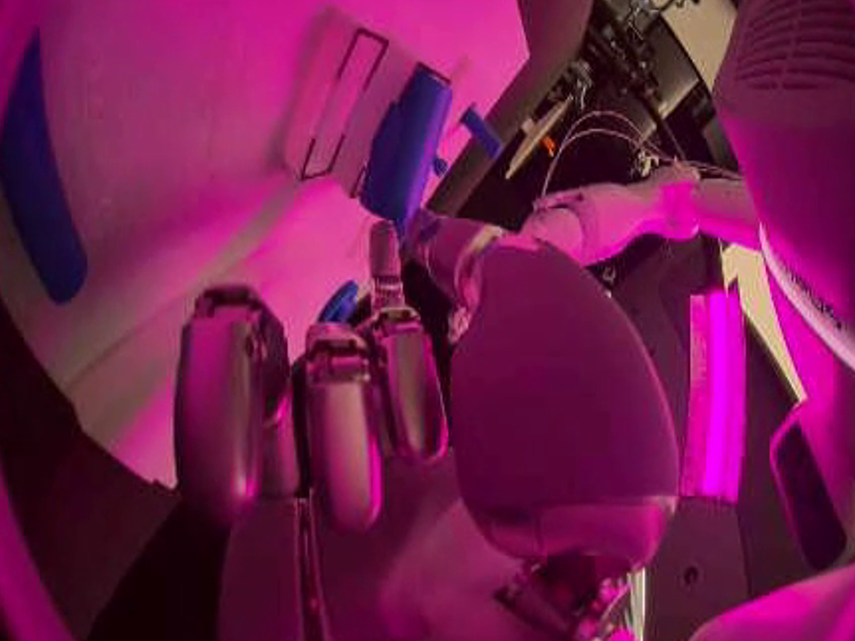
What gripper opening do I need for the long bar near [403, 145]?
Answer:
3.1 centimeters
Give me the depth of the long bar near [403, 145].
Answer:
11.5 centimeters
